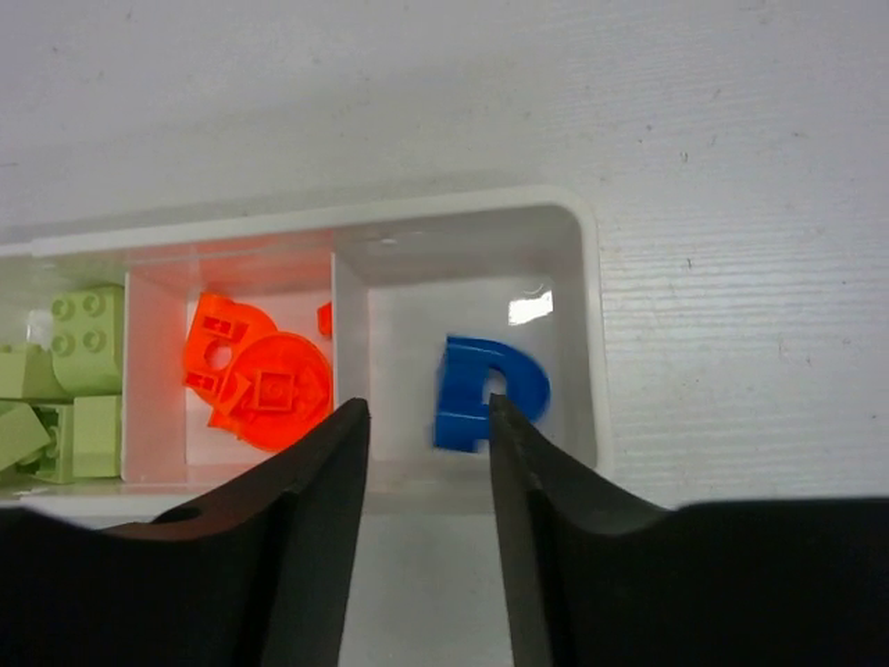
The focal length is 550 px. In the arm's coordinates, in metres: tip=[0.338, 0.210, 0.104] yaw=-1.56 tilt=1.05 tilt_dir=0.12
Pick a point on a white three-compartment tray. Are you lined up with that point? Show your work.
White three-compartment tray: pixel (497, 264)
Spot straight below the gripper: (462, 413)
Offset right in the picture ≈ 0.014 m
Offset up in the picture ≈ 0.060 m
Picture right, in the arm's axes = (cos(yaw), sin(yaw)) = (cos(-1.56), sin(-1.56)) = (0.011, -1.000)
Picture up, in the arm's axes = (-sin(yaw), cos(yaw)) = (1.000, 0.011)
Move = offset right × picture right + offset up × picture up = 0.014 × (0.011, -1.000) + 0.060 × (1.000, 0.011) = (0.060, -0.013) m
Goal = tip + move = (0.338, 0.210) + (0.060, -0.013) = (0.398, 0.197) m
Distance to move = √(0.060² + (-0.013)²) = 0.061 m
Lined up (within 0.02 m)? 0.061 ≥ 0.02, so no
